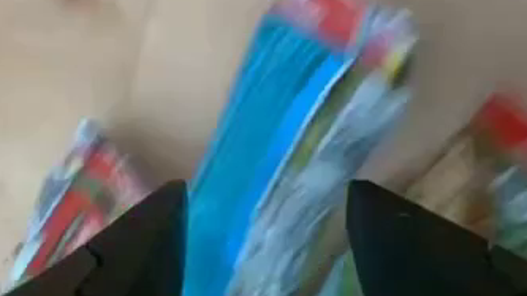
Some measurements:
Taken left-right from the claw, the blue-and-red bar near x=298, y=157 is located 0.7 centimetres right.
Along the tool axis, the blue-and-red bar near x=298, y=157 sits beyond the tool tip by 1.0 centimetres.
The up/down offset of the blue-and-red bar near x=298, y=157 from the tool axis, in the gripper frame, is 0.5 centimetres up.
